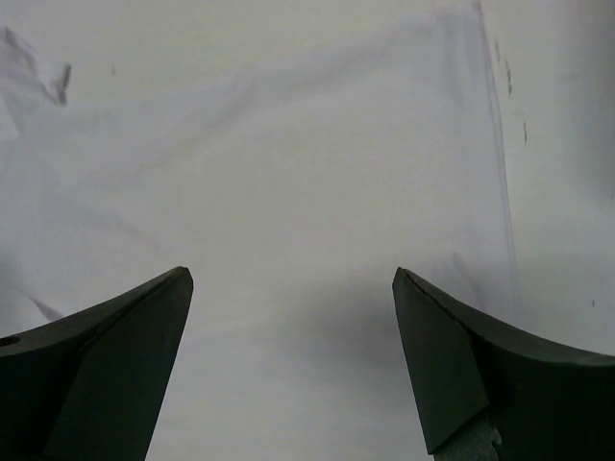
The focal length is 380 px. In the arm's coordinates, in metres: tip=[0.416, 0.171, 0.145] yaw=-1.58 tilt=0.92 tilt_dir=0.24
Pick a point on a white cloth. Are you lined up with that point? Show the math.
White cloth: pixel (291, 180)
Spot straight below the gripper: (355, 258)
Gap right in the picture ≈ -0.049 m
Gap up in the picture ≈ 0.058 m
Picture right, in the arm's axes = (cos(yaw), sin(yaw)) = (cos(-1.58), sin(-1.58)) = (-0.009, -1.000)
Picture up, in the arm's axes = (-sin(yaw), cos(yaw)) = (1.000, -0.009)
Move = gap right · picture right + gap up · picture up = -0.049 · (-0.009, -1.000) + 0.058 · (1.000, -0.009) = (0.058, 0.048) m
Target = tip + move = (0.416, 0.171) + (0.058, 0.048) = (0.474, 0.219) m
Length of the move = √(0.058² + 0.048²) = 0.075 m
Lined up (within 0.02 m)? 0.075 ≥ 0.02, so no
